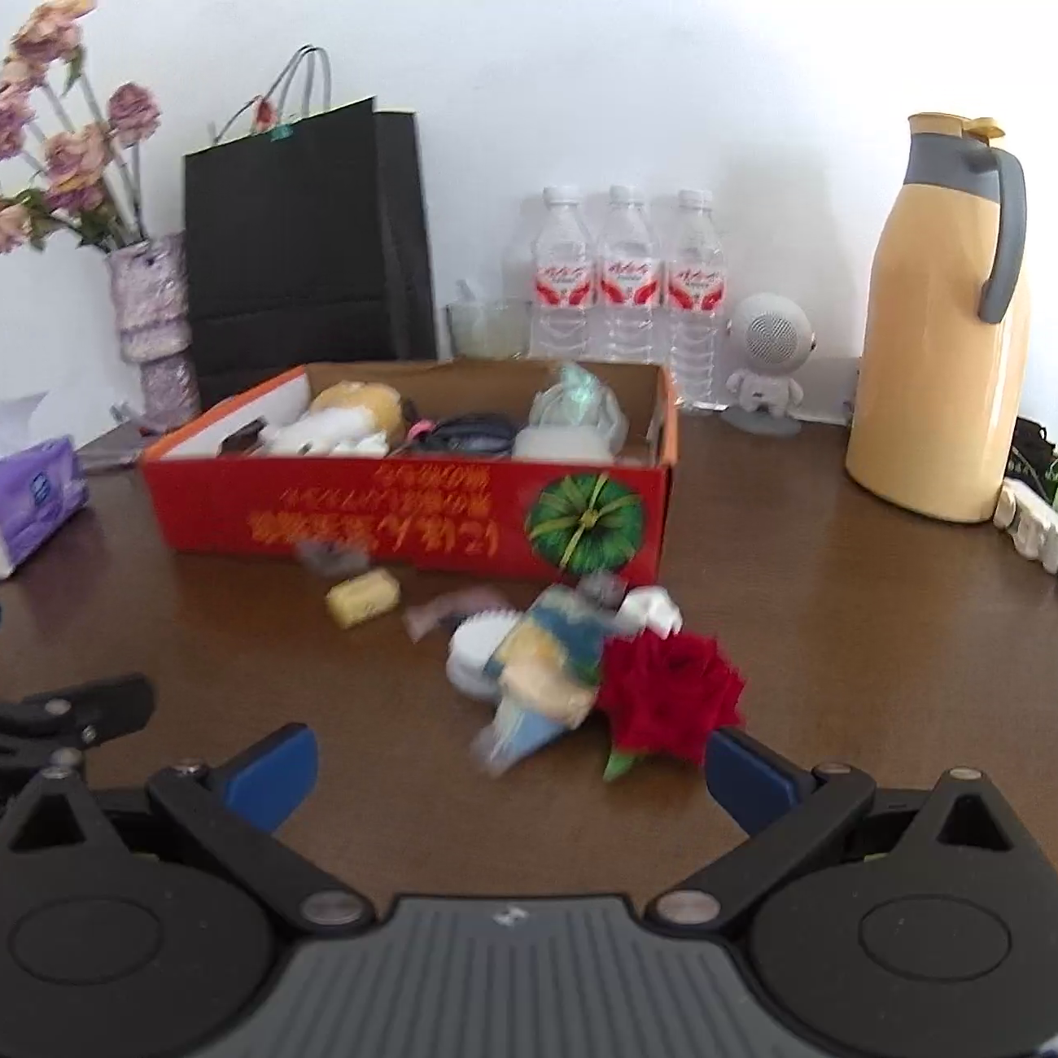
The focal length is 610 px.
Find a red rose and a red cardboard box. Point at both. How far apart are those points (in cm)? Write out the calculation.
Red rose: pixel (666, 692), depth: about 20.3 cm
Red cardboard box: pixel (431, 512), depth: about 30.5 cm
Offset in the image plane: about 12.0 cm
Depth offset = 30.5 - 20.3 = 10.2 cm
Straight-line distance = sqrt(offset in the image plane^2 + depth offset^2) = sqrt(12.0^2 + 10.2^2) = 15.7 cm
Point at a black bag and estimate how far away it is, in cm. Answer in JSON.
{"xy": [305, 218], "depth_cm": 46.4}
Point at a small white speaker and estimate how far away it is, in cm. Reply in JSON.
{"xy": [771, 332], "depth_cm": 47.2}
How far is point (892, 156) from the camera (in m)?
0.391
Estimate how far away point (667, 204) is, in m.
0.473
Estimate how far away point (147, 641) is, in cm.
28.6
